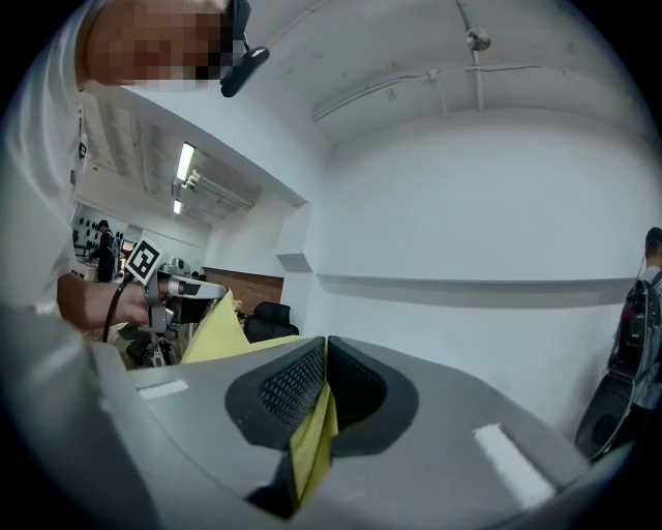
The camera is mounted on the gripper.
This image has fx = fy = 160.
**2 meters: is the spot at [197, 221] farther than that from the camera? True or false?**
true

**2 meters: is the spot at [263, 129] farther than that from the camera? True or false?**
false

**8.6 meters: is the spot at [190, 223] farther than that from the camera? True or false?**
false

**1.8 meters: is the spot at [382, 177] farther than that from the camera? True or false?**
false

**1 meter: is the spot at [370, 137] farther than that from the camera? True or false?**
true

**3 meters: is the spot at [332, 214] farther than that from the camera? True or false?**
false

